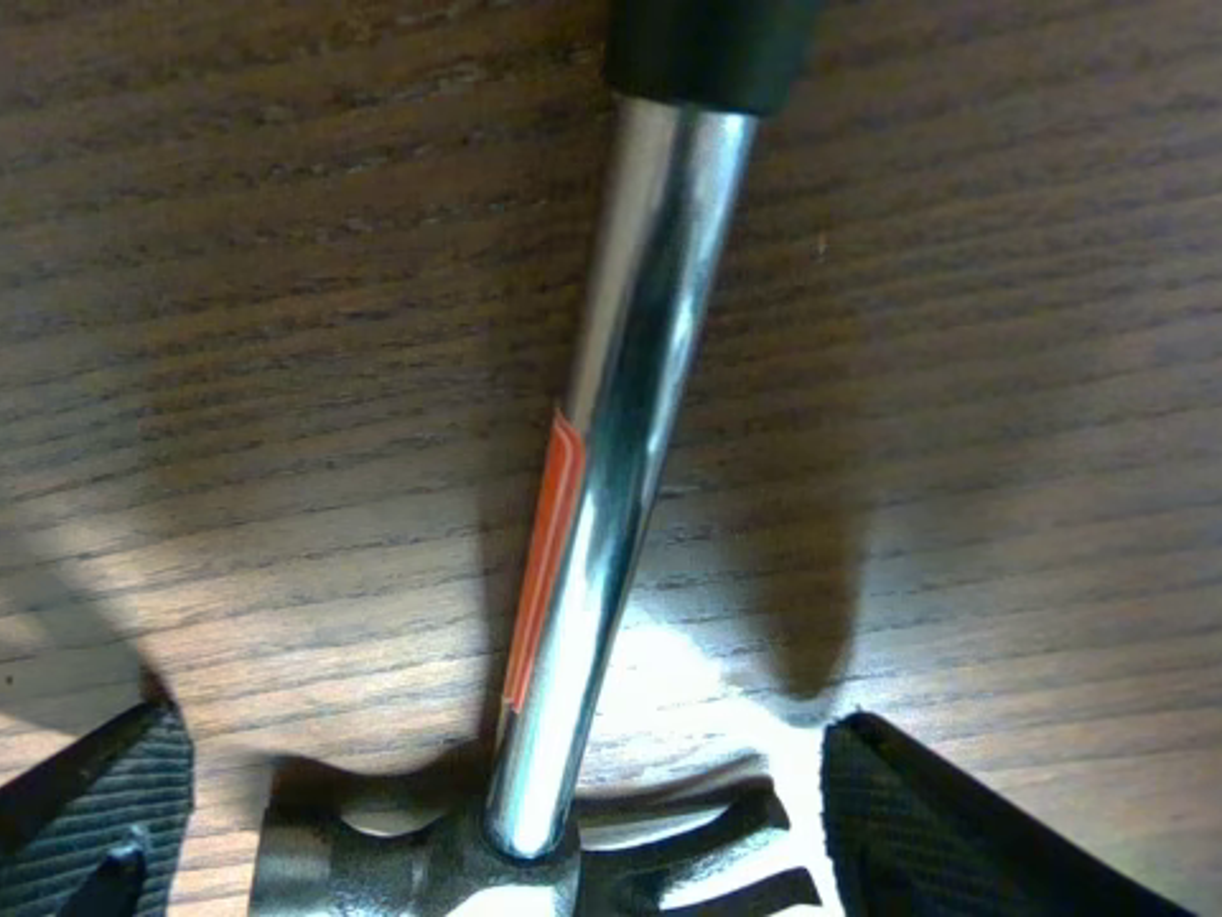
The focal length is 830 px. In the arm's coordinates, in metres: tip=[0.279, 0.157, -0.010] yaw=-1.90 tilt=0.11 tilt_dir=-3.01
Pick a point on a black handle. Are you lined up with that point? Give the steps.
Black handle: at (698, 52)
Going straight down, the gripper lands at: (502, 752)
Error right in the picture ~ 0.012 m
Error up in the picture ~ 0.074 m
Picture right, in the arm's axes = (cos(yaw), sin(yaw)) = (cos(-1.90), sin(-1.90)) = (-0.323, -0.946)
Picture up, in the arm's axes = (-sin(yaw), cos(yaw)) = (0.946, -0.323)
Move = error right * picture right + error up * picture up = 0.012 * (-0.323, -0.946) + 0.074 * (0.946, -0.323) = (0.066, -0.035) m
Goal = tip + move = (0.279, 0.157) + (0.066, -0.035) = (0.345, 0.122) m
Distance to move = sqrt(0.066**2 + (-0.035)**2) = 0.075 m
Lined up (within 0.02 m)? 0.075 >= 0.02, so no
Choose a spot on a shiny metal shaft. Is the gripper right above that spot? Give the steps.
Shiny metal shaft: at (683, 143)
Going straight down, the gripper lands at: (502, 752)
Error right in the picture ~ 0.012 m
Error up in the picture ~ 0.067 m
Picture right, in the arm's axes = (cos(yaw), sin(yaw)) = (cos(-1.90), sin(-1.90)) = (-0.323, -0.946)
Picture up, in the arm's axes = (-sin(yaw), cos(yaw)) = (0.946, -0.323)
Move = error right * picture right + error up * picture up = 0.012 * (-0.323, -0.946) + 0.067 * (0.946, -0.323) = (0.060, -0.033) m
Goal = tip + move = (0.279, 0.157) + (0.060, -0.033) = (0.339, 0.124) m
Distance to move = sqrt(0.060**2 + (-0.033)**2) = 0.068 m
Lined up (within 0.02 m)? 0.068 >= 0.02, so no
